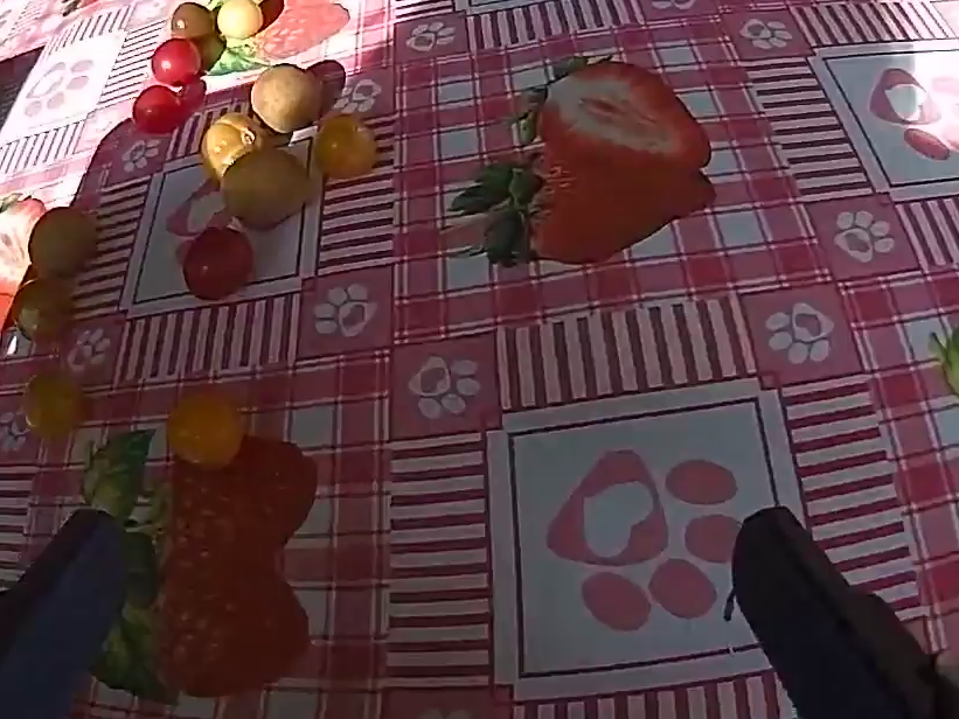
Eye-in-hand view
Moving sideways, through which edge could the tan round fruit at (268,186) leave the frame after the shorter trip: left or right?
=> left
Where would you grab the tan round fruit at (268,186), its left or right side, to pull it out toward the nearest side edge of the image?
=> left
The yellow tomato at (202,423) lands on which side, left or right, if the image is flipped top-to-bottom?
=> left
